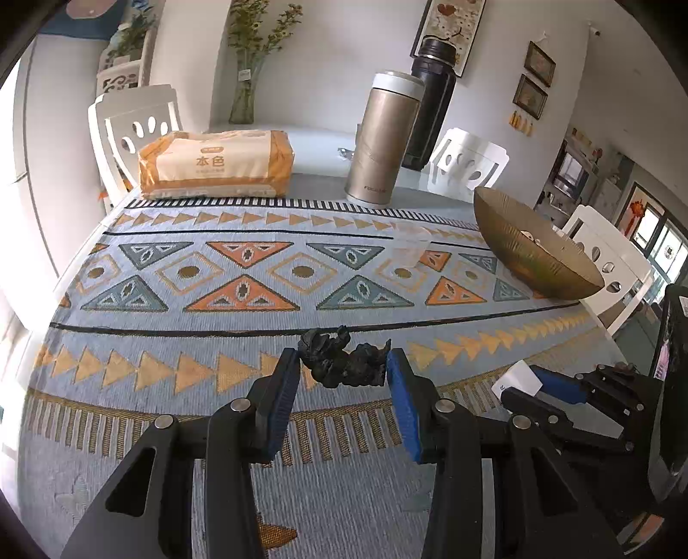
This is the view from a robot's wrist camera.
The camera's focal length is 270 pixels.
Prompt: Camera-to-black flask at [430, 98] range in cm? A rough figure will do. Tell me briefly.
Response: Depth: 51 centimeters.

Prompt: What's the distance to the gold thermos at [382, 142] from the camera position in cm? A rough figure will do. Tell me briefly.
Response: Around 30 centimeters.

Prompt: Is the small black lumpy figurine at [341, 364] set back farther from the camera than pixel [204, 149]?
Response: No.

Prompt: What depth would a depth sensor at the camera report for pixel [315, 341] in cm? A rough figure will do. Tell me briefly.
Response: Roughly 12 centimeters from the viewpoint.

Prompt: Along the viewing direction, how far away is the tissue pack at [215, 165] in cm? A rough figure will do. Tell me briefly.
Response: Roughly 25 centimeters.

